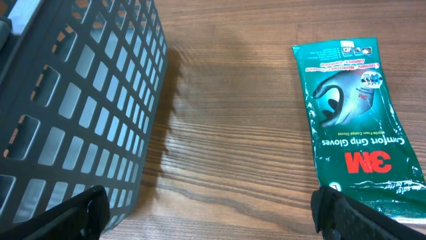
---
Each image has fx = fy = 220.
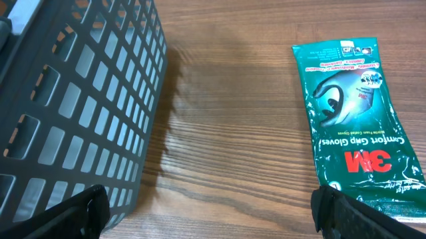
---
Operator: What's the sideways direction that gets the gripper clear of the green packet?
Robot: left
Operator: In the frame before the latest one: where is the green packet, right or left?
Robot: right
